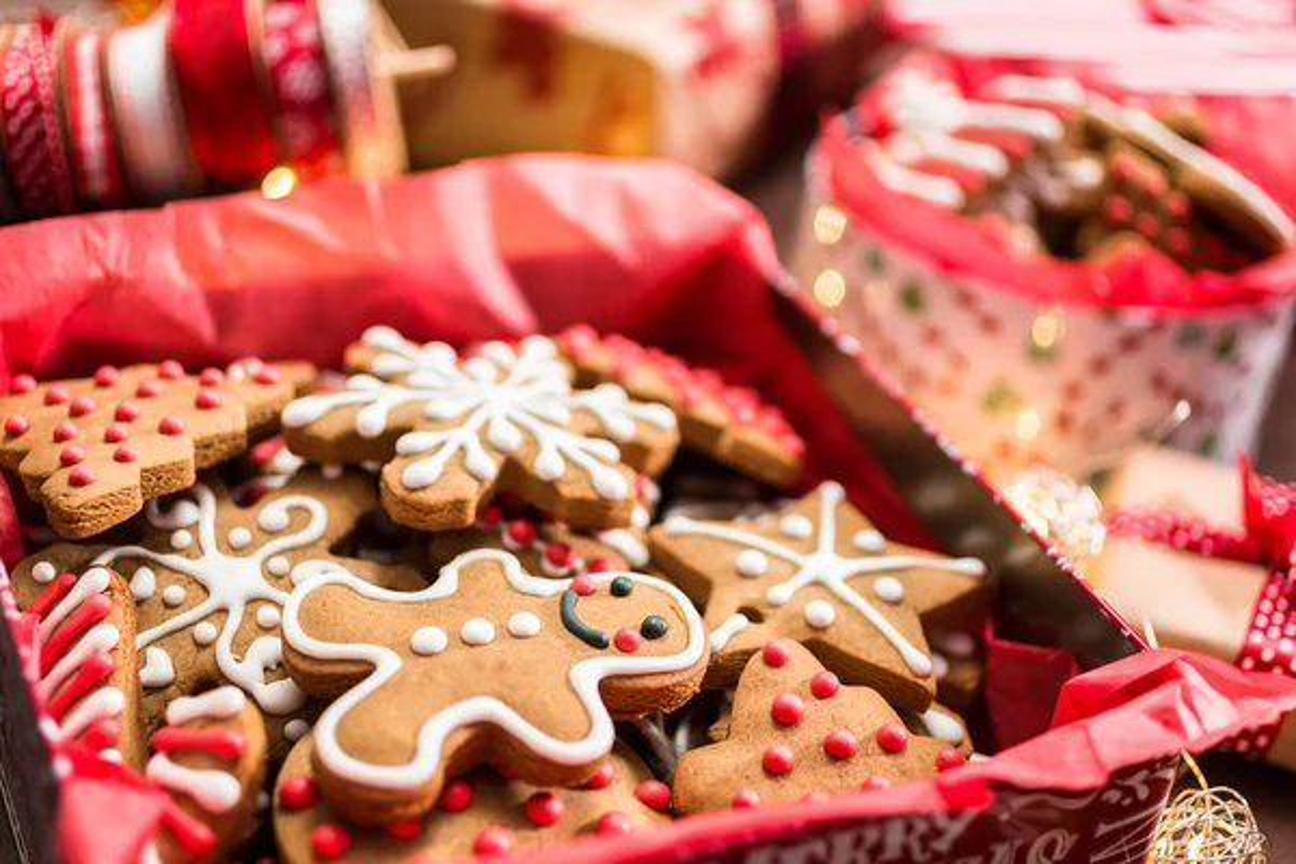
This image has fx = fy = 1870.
measured depth of the gingerbread man cookie near (482, 675):
38 cm
